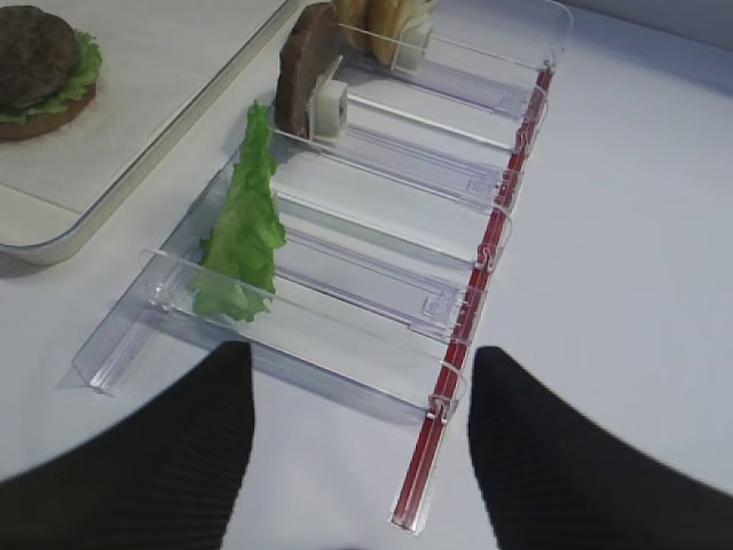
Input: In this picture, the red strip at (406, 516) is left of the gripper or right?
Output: right
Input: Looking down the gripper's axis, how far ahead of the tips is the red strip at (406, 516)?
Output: ~3.9 in
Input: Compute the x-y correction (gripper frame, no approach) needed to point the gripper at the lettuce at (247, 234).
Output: 2.3 in to the left, then 0.8 in down
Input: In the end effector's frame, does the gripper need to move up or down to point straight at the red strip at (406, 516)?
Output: down
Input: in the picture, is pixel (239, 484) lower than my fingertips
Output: yes
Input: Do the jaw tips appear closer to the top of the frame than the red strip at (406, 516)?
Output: yes
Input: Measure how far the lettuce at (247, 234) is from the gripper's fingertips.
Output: ~6.5 in
